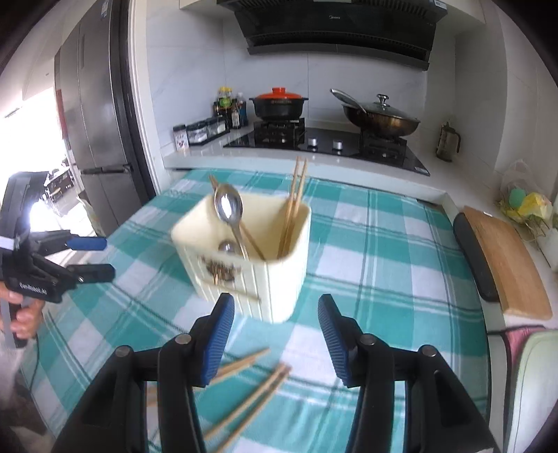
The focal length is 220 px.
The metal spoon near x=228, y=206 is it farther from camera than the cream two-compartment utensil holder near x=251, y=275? Yes.
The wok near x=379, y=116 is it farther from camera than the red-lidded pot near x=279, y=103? No.
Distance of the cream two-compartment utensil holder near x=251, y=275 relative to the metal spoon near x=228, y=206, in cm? 12.1 cm.
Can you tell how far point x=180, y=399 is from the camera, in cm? 4.6 cm.
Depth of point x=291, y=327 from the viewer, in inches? 11.3 in.
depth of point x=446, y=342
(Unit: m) 0.226 m.
